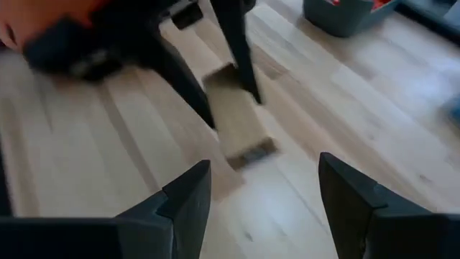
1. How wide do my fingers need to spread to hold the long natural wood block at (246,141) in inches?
0.9 inches
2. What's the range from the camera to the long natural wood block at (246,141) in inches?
4.6 inches
